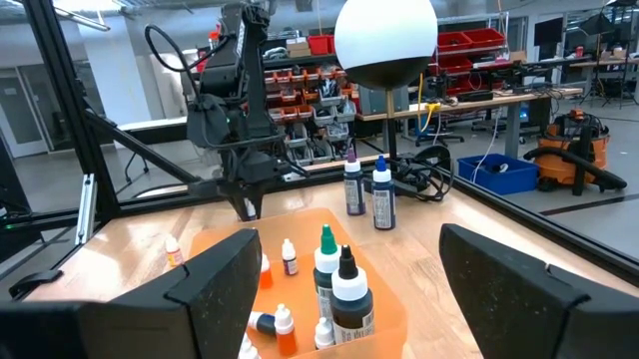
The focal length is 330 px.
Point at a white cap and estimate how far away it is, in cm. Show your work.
Position in the image: (285, 327)
Edges: (284, 304), (284, 333)
Size in the image = 333 − 304 = 29 px
Actual size ≈ 2.5 cm
Depth = focal length × actual size ÷ size in the image = 330 × 2.5 ÷ 29 = 28.4 cm
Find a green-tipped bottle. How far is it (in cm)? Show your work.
Position in the image: (326, 253)
Edges: (324, 316), (328, 225)
Size in the image = √((328 − 324)² + (316 − 225)²) = 91 px
Actual size ≈ 8.3 cm
Depth = focal length × actual size ÷ size in the image = 330 × 8.3 ÷ 91 = 30.1 cm
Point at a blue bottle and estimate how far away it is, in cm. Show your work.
Position in the image: (382, 179)
Edges: (381, 155), (385, 229)
Size in the image = √((385 − 381)² + (229 − 155)²) = 74 px
Actual size ≈ 11.8 cm
Depth = focal length × actual size ÷ size in the image = 330 × 11.8 ÷ 74 = 52.6 cm
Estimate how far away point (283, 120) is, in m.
2.270
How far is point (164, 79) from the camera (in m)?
4.557
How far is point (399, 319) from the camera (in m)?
0.253
